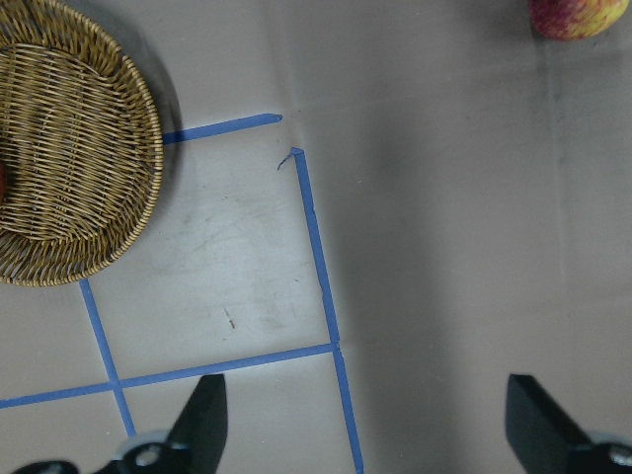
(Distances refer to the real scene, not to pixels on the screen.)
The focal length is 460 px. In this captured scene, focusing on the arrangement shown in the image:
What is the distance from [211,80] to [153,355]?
279mm

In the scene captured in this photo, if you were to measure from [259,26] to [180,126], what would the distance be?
11.5 centimetres

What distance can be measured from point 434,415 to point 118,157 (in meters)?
0.409

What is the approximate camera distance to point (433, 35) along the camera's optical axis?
40.7cm

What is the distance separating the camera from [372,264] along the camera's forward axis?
45.1 centimetres

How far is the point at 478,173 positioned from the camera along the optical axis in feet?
1.419

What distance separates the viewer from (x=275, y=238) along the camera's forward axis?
0.445 meters

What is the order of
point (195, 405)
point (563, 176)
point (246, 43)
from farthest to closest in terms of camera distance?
1. point (563, 176)
2. point (246, 43)
3. point (195, 405)

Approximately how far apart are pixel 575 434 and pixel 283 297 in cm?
36.0

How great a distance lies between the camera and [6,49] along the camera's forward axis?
0.399m

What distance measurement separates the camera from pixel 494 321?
1.520 feet

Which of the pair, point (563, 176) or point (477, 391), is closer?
point (563, 176)

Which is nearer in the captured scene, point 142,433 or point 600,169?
point 600,169

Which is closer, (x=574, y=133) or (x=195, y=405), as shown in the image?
(x=195, y=405)

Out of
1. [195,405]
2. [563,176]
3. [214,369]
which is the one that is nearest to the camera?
[195,405]

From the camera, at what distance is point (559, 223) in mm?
443

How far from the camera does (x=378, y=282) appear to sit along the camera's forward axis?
1.491 ft

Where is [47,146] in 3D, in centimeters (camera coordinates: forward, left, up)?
(41.9, 25.1, 8.2)

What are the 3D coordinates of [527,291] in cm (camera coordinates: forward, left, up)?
(45.7, -20.8, -5.6)

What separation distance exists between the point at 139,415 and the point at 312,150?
0.332 meters

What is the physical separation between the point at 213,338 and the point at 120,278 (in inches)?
4.29

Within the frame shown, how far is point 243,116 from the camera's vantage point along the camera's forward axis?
0.420 metres

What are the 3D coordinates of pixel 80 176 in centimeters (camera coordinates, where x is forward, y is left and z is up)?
(42.5, 22.4, 5.6)
